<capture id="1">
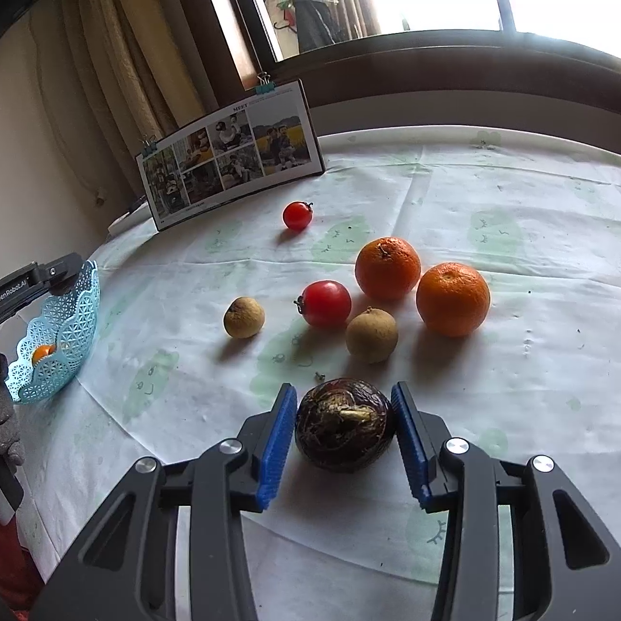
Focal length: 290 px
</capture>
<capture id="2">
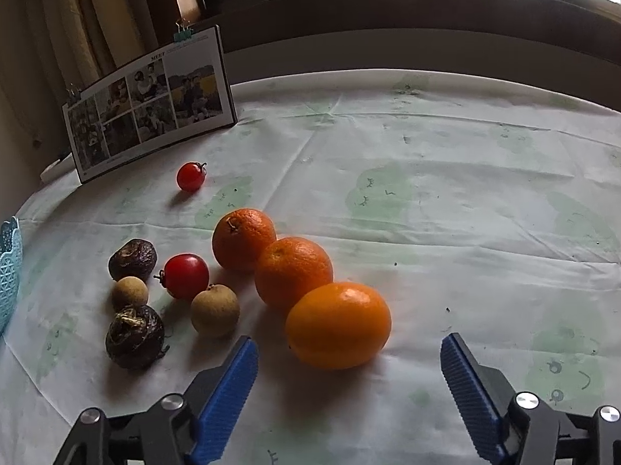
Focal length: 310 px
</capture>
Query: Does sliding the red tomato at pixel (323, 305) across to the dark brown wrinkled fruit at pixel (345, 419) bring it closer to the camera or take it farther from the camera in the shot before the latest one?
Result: closer
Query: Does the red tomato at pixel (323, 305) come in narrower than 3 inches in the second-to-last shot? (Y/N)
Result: Y
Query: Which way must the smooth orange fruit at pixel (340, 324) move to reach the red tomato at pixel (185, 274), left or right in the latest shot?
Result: left
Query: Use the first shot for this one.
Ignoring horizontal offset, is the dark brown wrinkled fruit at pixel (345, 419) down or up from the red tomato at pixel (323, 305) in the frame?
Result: down
